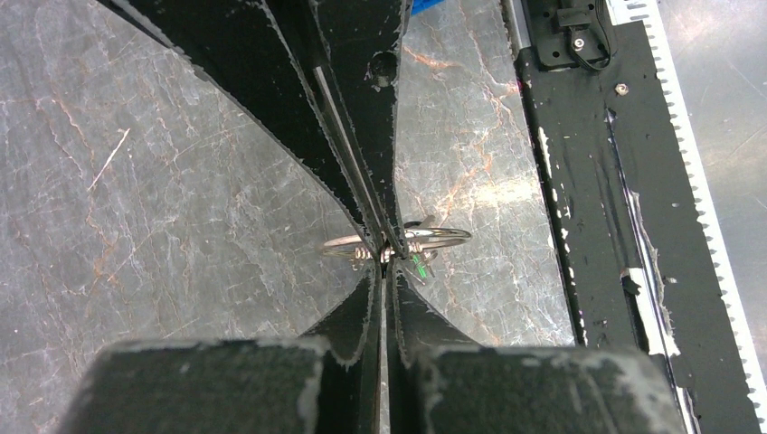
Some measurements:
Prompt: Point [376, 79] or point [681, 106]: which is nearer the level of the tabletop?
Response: point [681, 106]

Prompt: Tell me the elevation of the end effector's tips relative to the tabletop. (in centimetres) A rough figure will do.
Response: 19

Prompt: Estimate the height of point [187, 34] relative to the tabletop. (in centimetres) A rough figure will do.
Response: 27

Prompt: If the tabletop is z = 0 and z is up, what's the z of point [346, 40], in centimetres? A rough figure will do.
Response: 26

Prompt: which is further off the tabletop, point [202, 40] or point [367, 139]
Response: point [202, 40]

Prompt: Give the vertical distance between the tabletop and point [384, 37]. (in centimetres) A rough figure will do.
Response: 26

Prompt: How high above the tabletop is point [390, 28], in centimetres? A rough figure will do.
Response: 26

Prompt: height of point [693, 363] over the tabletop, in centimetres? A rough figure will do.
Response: 0

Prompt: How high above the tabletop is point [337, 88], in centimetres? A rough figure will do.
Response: 25

